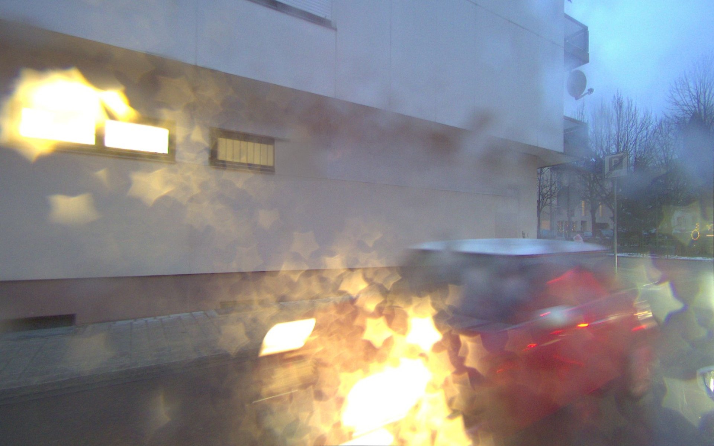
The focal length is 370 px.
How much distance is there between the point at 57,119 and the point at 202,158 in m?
2.04

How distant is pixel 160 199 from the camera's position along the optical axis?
614cm

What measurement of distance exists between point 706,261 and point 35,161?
75.9 feet

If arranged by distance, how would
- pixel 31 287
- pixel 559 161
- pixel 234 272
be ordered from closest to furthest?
1. pixel 31 287
2. pixel 234 272
3. pixel 559 161

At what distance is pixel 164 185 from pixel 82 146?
123 cm

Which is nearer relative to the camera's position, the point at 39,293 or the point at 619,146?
the point at 39,293

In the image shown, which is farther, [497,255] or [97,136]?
[97,136]

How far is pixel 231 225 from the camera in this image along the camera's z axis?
22.1 feet

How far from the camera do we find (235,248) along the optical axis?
22.2ft

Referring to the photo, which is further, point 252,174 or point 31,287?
point 252,174

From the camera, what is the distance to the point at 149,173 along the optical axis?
19.8ft

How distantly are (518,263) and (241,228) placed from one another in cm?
516

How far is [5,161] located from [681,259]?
22785 mm

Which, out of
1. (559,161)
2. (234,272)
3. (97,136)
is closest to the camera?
(97,136)

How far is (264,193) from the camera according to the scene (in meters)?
7.06

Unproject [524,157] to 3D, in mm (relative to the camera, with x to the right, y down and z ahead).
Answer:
(5130, -2040, 11392)

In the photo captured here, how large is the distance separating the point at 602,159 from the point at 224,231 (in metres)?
13.2

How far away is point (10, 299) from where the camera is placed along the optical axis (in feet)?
16.9

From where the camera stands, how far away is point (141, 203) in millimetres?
6003

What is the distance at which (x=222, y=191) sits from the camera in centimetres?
664

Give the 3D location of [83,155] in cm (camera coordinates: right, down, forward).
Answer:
(-422, -103, 558)

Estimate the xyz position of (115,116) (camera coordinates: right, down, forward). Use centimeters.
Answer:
(-393, -169, 587)

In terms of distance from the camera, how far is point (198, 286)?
6427 millimetres
